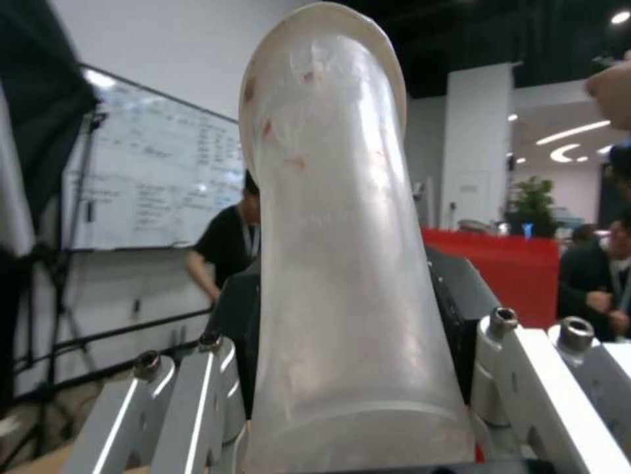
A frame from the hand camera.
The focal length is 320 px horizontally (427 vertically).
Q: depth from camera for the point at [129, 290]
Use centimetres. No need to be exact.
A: Its depth is about 255 cm.
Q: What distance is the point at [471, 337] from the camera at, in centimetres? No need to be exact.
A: I'd estimate 9 cm.
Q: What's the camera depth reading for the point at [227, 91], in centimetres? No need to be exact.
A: Roughly 299 cm.
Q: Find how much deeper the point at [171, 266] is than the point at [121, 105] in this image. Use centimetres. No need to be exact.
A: Looks like 63 cm.
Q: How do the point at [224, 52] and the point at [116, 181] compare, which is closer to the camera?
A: The point at [116, 181] sits closer.
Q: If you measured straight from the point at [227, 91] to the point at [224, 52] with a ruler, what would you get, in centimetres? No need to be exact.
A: About 26 cm, straight-line.
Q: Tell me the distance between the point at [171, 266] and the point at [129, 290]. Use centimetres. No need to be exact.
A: Roughly 38 cm.
